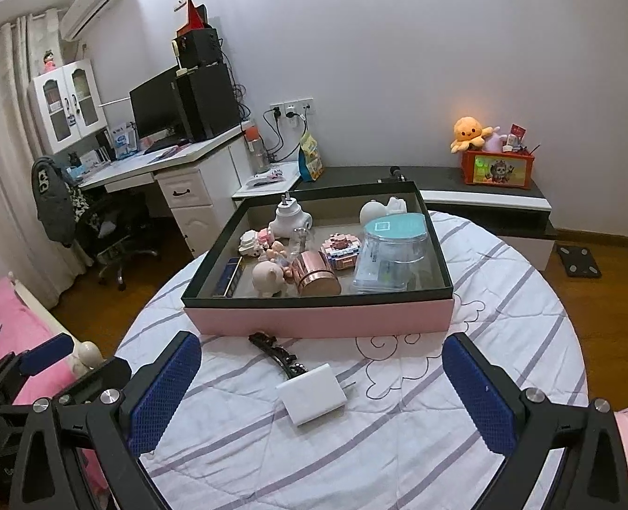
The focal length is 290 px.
Please verify whether the lens is less than 0.5 m from the teal lid at pixel (393, 237). (Y/N)

Y

What's the z-distance of the striped bedspread at pixel (419, 470) from the camera?

approximately 0.16 m

Work out how far the black hair clip at pixel (274, 348) is from the camera's viewpoint.

approximately 0.28 m

Find the depth of the surface at (129, 190).

approximately 1.87 m

please estimate depth for the pink box at pixel (320, 318)

approximately 0.27 m

which of the white charger at pixel (313, 393) and the surface at (476, 106) does the camera see from farther away

the surface at (476, 106)

